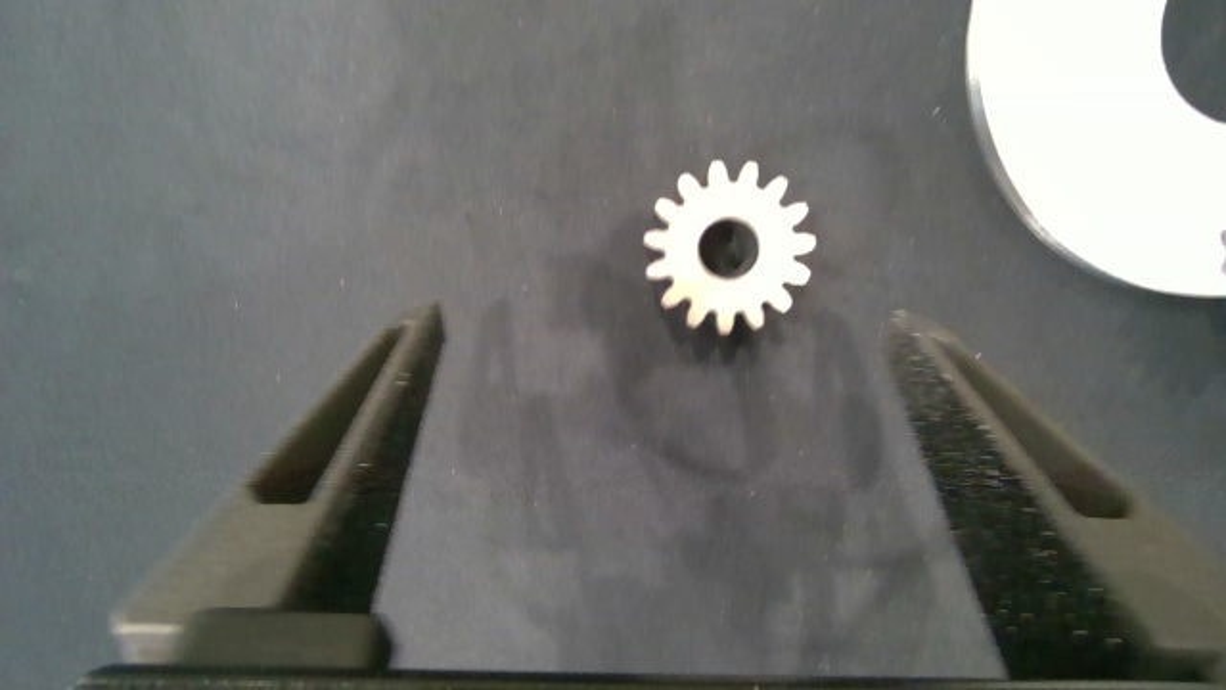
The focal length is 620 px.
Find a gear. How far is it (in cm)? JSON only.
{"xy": [730, 242], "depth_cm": 17.4}
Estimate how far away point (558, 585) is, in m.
0.197
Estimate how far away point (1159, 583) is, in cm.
6.8
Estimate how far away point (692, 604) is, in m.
0.196
